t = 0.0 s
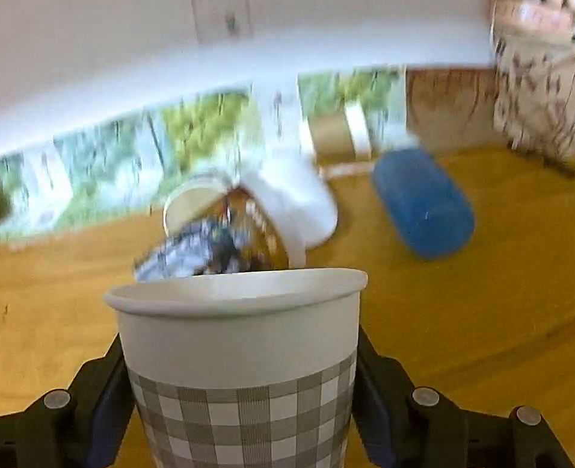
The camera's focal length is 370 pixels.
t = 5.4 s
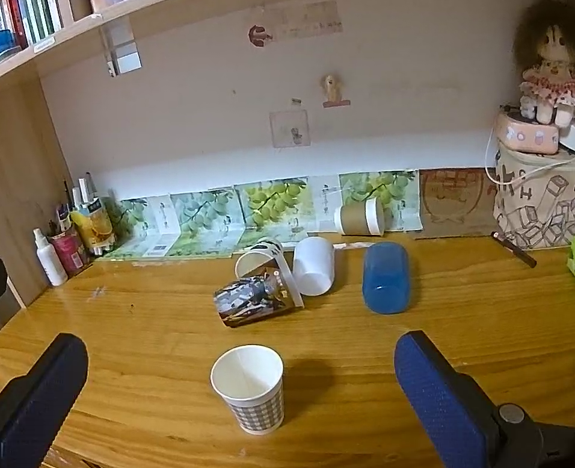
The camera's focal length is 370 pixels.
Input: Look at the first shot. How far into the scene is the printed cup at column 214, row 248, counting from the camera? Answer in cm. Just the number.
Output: 24
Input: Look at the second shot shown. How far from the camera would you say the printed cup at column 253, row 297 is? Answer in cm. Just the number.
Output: 49
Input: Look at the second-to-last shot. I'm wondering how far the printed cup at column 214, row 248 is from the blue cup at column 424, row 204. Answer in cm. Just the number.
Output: 16
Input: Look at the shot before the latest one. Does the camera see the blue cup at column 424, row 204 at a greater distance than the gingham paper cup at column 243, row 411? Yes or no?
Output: Yes
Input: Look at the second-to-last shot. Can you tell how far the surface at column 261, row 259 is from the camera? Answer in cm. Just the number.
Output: 25
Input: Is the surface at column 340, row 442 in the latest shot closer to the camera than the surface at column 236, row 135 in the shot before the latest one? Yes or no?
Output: Yes
